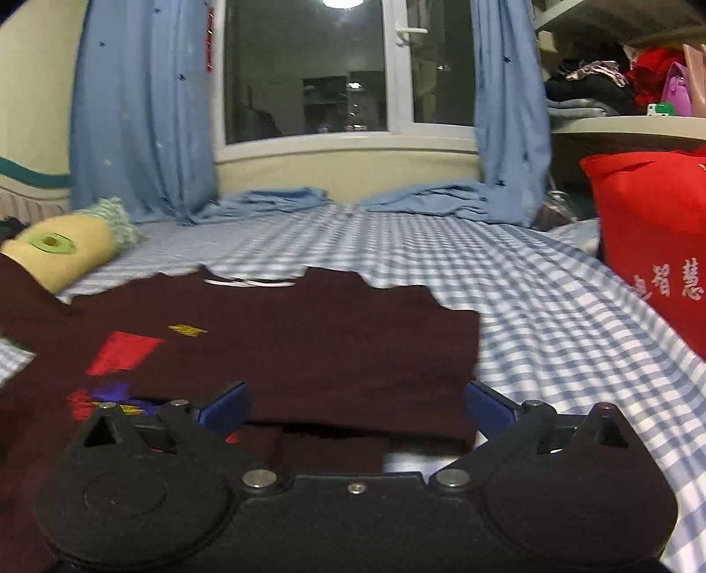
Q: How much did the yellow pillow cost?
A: I can't tell from the photo.
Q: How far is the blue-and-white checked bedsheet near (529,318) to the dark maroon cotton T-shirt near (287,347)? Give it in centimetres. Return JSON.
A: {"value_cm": 31.7}
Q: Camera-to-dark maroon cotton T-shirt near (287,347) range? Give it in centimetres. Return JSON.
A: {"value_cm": 36.3}
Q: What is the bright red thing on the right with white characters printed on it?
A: It looks like a large red bag.
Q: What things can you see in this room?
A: I can see a dark maroon garment on a checked bedsheet, a yellow pillow, blue curtains, a window, a red bag and a shelf with clothes on it.
